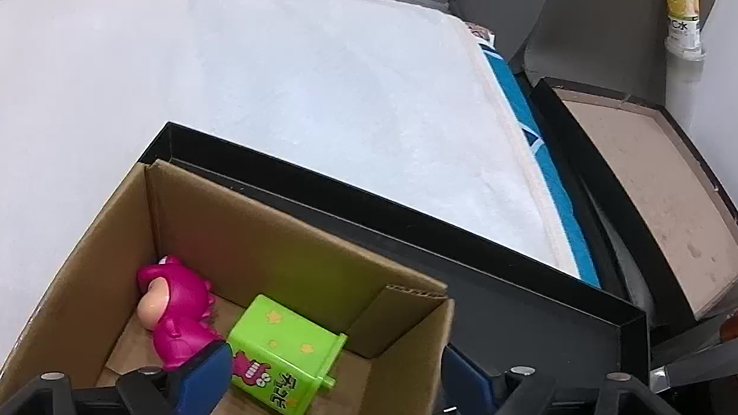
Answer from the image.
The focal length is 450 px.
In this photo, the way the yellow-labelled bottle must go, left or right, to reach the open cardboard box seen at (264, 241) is left.
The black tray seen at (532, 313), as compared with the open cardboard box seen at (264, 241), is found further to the right in the image.
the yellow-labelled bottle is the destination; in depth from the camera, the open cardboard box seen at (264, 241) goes farther
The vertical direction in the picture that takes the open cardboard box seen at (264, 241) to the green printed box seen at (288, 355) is down.
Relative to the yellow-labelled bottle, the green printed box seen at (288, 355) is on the left in the image.
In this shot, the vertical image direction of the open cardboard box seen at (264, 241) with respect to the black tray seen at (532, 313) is up.
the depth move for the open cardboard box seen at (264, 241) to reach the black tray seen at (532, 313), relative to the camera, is farther
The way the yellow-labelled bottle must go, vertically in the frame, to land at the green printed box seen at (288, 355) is down.
